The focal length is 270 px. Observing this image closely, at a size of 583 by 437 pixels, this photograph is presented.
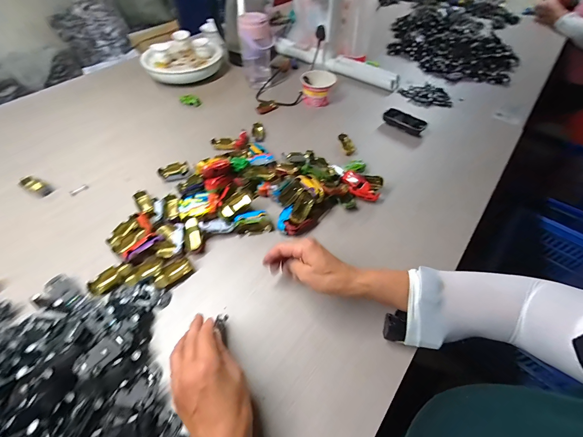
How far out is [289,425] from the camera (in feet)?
1.151

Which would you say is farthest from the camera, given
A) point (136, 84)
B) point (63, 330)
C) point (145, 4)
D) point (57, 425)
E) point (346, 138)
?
point (145, 4)

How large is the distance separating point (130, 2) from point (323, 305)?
2.527 metres

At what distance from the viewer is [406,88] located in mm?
823

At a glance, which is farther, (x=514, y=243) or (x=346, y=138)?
(x=514, y=243)

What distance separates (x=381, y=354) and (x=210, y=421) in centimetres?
23.5

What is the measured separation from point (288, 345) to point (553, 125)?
1.222 meters

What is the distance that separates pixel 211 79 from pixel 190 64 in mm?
72

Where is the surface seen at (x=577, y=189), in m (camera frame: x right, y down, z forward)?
(1.164, -0.119, 1.109)

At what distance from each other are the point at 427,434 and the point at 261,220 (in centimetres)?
36.6

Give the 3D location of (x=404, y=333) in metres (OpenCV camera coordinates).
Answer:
(0.152, 0.153, 0.364)

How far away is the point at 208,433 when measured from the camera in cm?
27.3

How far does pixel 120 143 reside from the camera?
0.694m

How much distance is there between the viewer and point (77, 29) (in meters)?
1.767

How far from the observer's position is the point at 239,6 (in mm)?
840

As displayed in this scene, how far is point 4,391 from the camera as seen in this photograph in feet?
1.033

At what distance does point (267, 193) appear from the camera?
0.556 metres

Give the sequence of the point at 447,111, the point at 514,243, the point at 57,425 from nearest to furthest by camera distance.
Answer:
the point at 57,425
the point at 447,111
the point at 514,243

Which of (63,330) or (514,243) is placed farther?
(514,243)

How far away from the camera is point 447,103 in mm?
750

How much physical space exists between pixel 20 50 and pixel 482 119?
2.408 metres

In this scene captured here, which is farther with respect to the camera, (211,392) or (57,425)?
(57,425)

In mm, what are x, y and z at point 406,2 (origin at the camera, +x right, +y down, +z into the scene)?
(517, -968, 1221)
